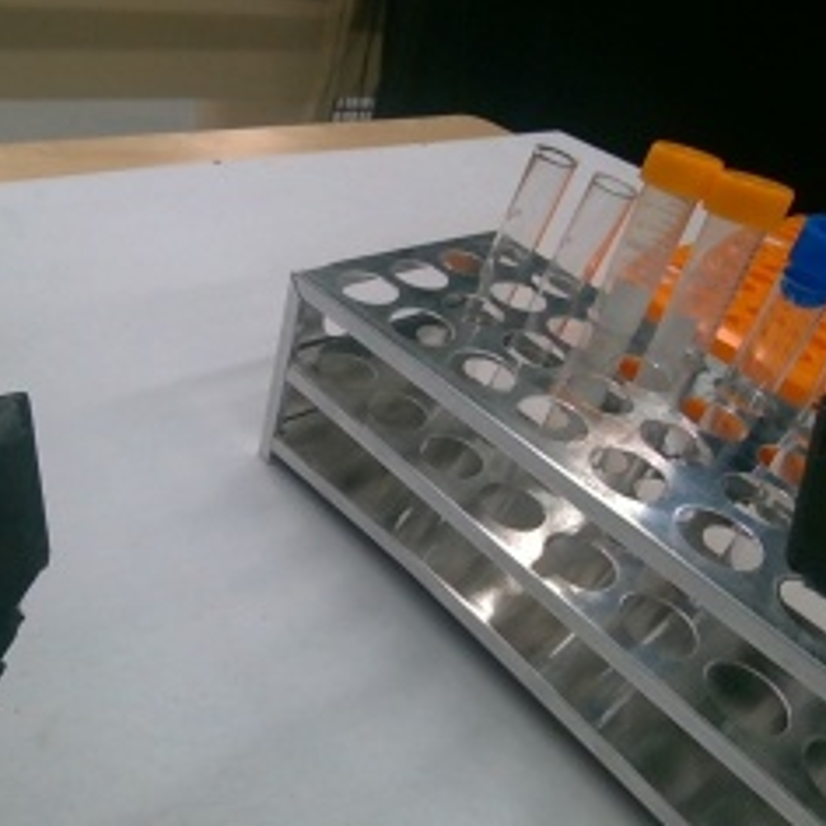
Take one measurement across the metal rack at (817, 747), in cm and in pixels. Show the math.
Physical size ≈ 7.6 cm
Edge pixels: (536, 694), (740, 473)
Apparent size = √((740 − 536)² + (694 − 473)²) = 301 px
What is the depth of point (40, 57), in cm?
151.6
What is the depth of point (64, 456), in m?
0.246
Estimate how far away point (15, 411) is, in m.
0.080
